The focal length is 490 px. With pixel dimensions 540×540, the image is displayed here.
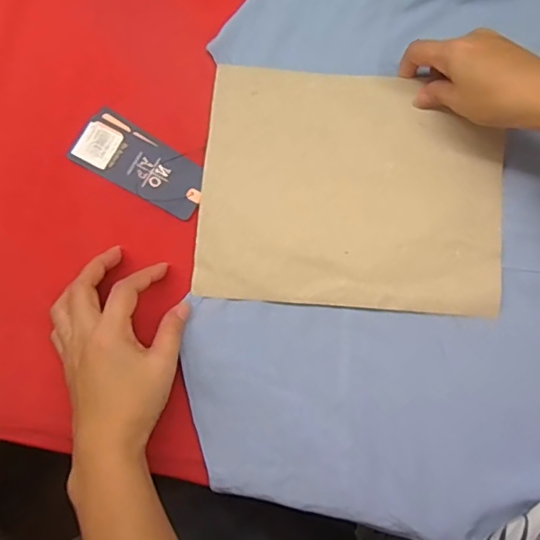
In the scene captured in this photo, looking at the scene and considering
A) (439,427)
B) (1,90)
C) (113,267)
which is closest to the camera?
(439,427)

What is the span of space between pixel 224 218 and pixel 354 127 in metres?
0.13

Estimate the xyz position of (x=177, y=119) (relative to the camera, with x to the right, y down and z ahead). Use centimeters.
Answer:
(-7.9, -13.3, 43.8)

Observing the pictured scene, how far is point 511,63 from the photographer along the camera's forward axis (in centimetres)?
32.1

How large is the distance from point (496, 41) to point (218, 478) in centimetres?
38.9

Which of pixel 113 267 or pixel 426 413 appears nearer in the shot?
pixel 426 413

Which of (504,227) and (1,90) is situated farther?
(1,90)

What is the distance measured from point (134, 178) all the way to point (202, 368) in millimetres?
171

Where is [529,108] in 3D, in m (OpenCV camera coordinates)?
(0.182, -0.113, 0.316)

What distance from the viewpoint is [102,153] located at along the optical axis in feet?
1.44

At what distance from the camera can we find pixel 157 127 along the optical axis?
440mm

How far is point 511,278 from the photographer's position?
1.240 ft

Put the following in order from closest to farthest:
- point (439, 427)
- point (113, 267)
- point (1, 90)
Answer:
point (439, 427) → point (113, 267) → point (1, 90)

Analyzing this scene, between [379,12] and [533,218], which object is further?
[379,12]

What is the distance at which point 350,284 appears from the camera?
0.39 m

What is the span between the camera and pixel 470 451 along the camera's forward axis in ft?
1.21

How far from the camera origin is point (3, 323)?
17.57 inches

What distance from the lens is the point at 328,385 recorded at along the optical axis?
0.39 m

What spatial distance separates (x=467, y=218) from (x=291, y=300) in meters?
0.16

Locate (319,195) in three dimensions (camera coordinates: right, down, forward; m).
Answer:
(0.043, -0.063, 0.405)

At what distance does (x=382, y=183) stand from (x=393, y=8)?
17.2 cm

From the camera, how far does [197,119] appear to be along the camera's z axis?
43.3 centimetres

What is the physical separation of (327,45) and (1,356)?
1.271ft
